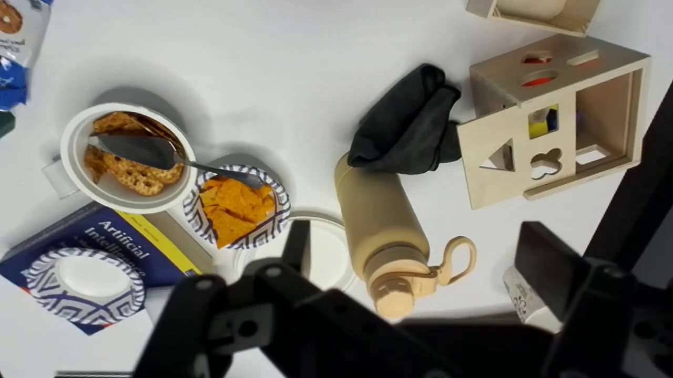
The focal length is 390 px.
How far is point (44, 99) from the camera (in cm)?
48.6
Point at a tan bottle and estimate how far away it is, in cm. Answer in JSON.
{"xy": [389, 245], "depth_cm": 40.2}
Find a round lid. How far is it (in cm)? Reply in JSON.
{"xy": [330, 273], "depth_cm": 70.0}
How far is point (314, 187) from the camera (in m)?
0.598
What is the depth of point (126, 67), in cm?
47.5
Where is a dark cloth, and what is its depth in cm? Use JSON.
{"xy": [405, 140], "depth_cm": 49.2}
